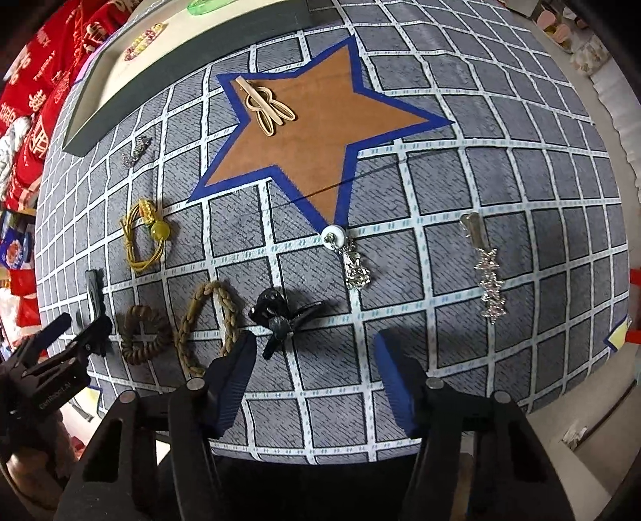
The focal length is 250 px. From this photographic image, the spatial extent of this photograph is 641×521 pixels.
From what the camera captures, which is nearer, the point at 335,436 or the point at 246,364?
the point at 246,364

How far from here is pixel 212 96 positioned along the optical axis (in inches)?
5.36

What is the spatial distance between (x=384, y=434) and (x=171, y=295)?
16.2 centimetres

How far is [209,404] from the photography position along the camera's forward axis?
67 millimetres

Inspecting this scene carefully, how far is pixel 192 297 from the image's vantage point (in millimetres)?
138

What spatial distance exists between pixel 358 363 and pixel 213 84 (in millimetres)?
219

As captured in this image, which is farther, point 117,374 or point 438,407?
point 117,374

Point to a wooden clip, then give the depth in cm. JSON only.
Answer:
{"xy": [264, 104], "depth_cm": 12.8}

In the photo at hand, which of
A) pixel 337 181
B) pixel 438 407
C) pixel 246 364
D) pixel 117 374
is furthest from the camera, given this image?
pixel 117 374

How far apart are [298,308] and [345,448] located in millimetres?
95

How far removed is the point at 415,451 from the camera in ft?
0.39

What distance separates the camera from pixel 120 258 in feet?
0.51

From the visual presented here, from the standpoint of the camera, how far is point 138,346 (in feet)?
0.50

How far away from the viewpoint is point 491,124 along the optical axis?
0.344ft

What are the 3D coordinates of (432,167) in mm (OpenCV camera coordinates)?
(65, -58, 116)

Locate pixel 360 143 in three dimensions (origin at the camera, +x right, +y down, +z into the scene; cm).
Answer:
(2.6, -7.2, 12.1)

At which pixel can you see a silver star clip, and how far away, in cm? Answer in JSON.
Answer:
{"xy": [486, 276], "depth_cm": 11.3}

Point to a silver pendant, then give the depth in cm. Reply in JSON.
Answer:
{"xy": [353, 264], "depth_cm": 12.5}

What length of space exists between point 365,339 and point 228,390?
76 millimetres

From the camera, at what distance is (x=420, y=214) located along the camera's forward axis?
11.8 cm
